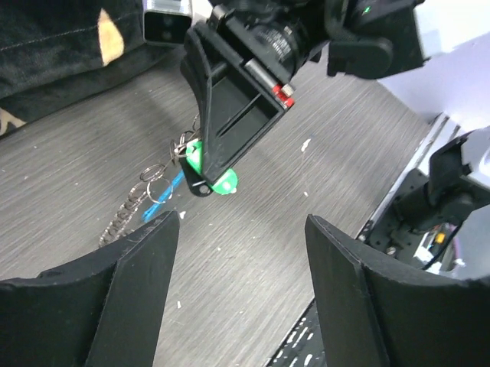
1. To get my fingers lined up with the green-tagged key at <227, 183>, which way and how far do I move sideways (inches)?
left: 0.5 inches
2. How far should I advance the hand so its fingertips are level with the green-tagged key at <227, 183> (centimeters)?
approximately 6.6 centimeters
